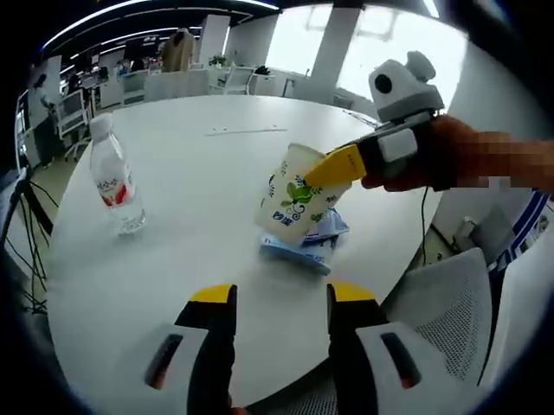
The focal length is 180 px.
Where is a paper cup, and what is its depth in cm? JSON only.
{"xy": [293, 205], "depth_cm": 15.0}
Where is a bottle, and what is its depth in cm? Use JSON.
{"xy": [130, 212], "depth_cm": 18.6}
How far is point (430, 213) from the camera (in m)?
0.477
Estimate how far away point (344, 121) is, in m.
1.041
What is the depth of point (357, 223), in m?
0.346
